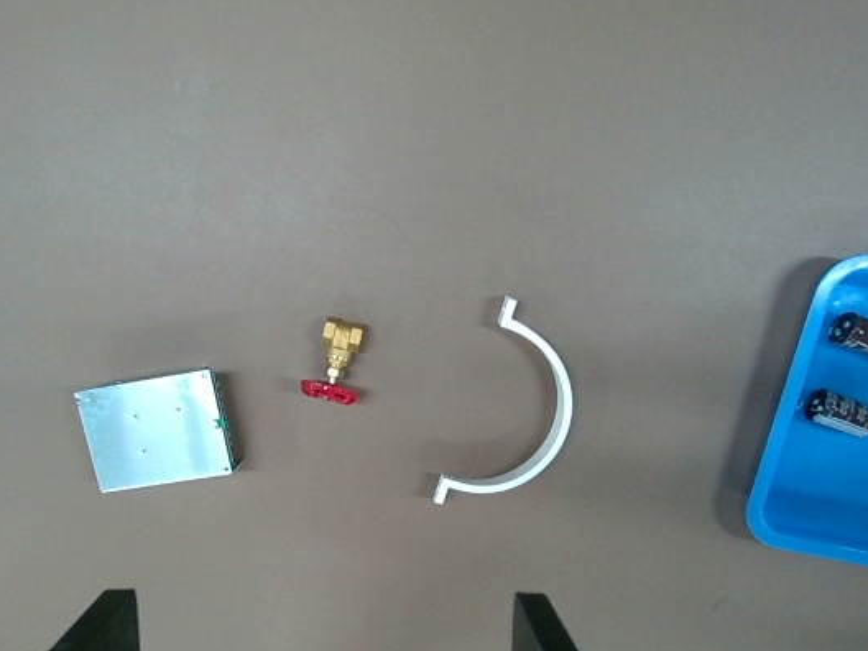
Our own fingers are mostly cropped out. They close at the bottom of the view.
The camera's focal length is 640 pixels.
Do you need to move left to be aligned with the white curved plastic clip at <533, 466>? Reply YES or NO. NO
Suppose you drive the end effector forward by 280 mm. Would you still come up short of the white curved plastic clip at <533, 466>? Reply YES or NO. YES
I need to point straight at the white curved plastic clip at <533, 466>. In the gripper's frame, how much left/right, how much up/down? right by 162 mm, down by 46 mm
